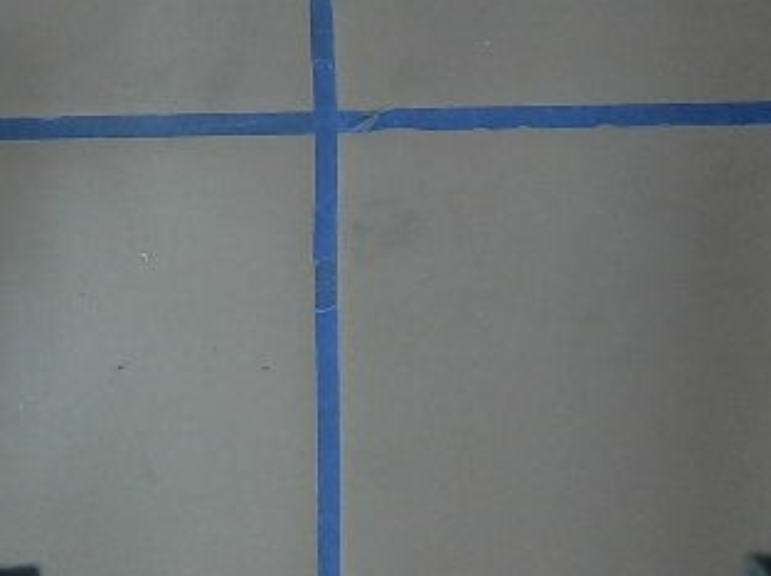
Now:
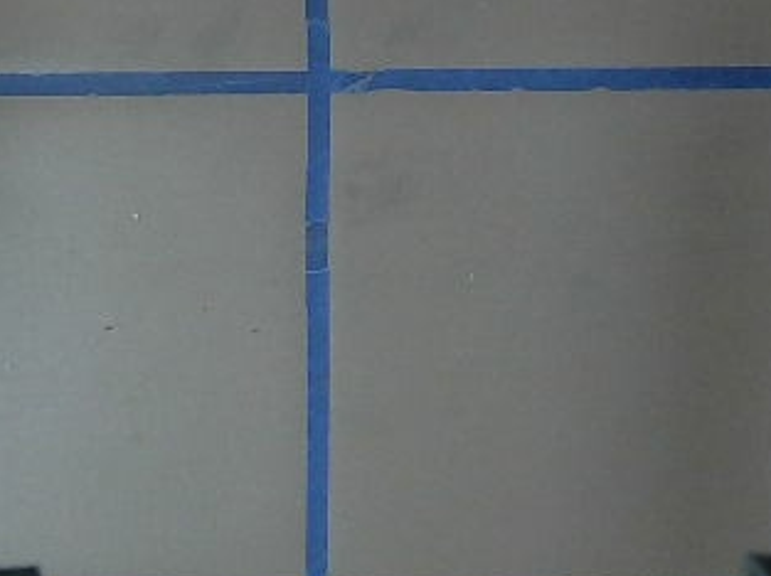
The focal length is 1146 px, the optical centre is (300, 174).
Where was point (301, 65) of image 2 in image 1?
[308, 105]
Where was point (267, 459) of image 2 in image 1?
[278, 495]
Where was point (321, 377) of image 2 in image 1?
[331, 415]
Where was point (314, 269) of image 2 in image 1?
[323, 307]
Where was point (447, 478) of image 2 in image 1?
[457, 514]
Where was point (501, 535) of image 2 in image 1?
[512, 569]
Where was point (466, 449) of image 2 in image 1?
[477, 484]
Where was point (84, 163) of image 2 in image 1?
[94, 205]
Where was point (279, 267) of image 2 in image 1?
[288, 305]
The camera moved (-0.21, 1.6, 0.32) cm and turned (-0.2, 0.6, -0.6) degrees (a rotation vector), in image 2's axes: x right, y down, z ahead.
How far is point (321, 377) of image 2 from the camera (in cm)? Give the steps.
Same point in image 1: (331, 415)
Lens distortion: small
Corrected for the turn = (331, 415) rotated by (0.2, -0.6, 0.6) degrees = (316, 411)
Disparity in y = 411 − 377 = 34 px
Pixels from centre = 411 − 174 = 237 px
Depth = (focal length × move down − pixels from centre × move ahead) ÷ disparity = (1146 × 1.6 − 237 × 0.32) ÷ 34 = (1833.6 − 75.84) ÷ 34 = 1757.76 ÷ 34 = 51.7 cm
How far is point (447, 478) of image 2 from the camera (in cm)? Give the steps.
Same point in image 1: (457, 514)
Lens distortion: small
Corrected for the turn = (457, 514) rotated by (0.2, -0.6, 0.6) degrees = (441, 511)
Disparity in y = 511 − 478 = 33 px
Pixels from centre = 511 − 174 = 337 px
Depth = (focal length × move down − pixels from centre × move ahead) ÷ disparity = (1146 × 1.6 − 337 × 0.32) ÷ 33 = (1833.6 − 107.84) ÷ 33 = 1725.76 ÷ 33 = 52.3 cm
